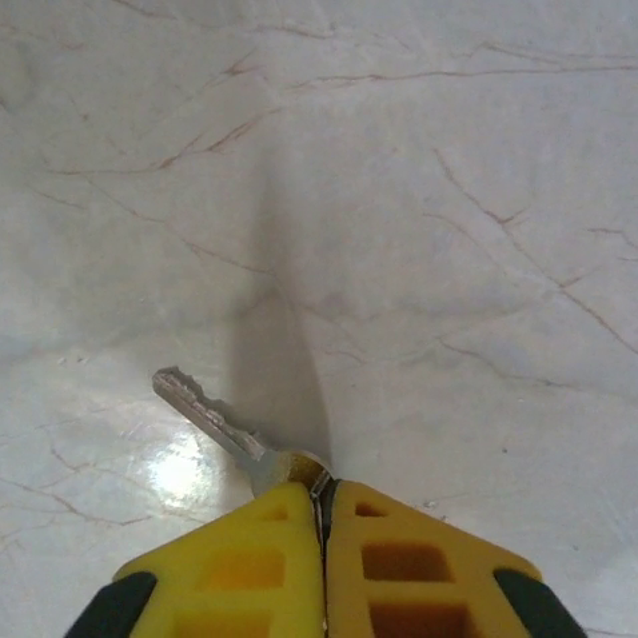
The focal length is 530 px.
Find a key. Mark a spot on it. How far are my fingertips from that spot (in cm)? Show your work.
Where the fingertips would meet: at (322, 517), depth ≈ 9.3 cm
Key: at (268, 465), depth ≈ 9.6 cm
Ahead = object depth − fingertip depth = 9.6 − 9.3 = 0.3 cm
Right of the fingertips ≈ -1.0 cm
Down from the fingertips ≈ -0.8 cm
Total distance = √(ahead² + right² + down²) = √(0.3² + (-1.0)² + (-0.8)²) = 1.3 cm
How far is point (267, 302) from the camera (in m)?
0.091
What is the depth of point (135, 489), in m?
0.099
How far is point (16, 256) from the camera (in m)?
0.092
